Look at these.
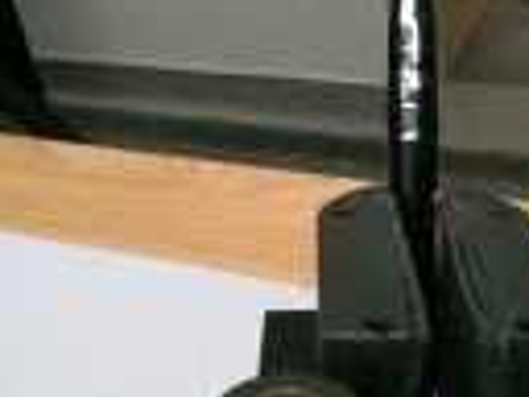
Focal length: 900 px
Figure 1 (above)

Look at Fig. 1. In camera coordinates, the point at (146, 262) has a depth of 38.5 centimeters.
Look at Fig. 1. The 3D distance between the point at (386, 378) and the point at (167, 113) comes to 164.6 centimeters.
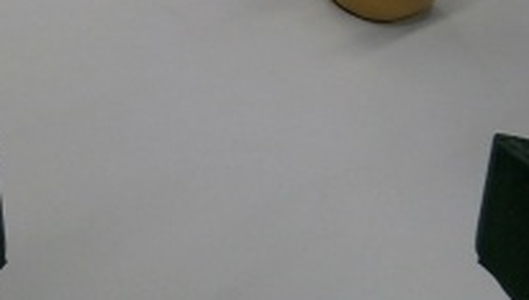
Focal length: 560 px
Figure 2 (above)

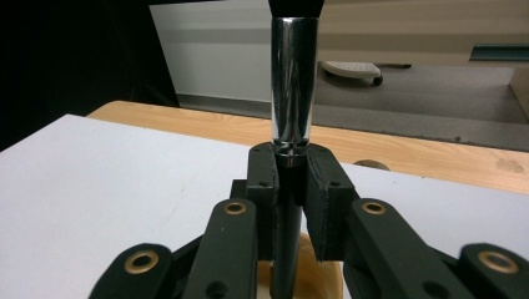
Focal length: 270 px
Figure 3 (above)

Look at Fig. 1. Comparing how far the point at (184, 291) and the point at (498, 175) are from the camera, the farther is the point at (498, 175).
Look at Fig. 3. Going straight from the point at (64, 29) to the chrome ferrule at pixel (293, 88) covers 135.5 centimeters.
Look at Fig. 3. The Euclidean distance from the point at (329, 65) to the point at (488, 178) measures 164.5 centimeters.
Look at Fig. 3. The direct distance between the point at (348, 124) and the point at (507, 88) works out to 96.2 centimeters.
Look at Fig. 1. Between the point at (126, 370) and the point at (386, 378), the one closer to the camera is the point at (386, 378).
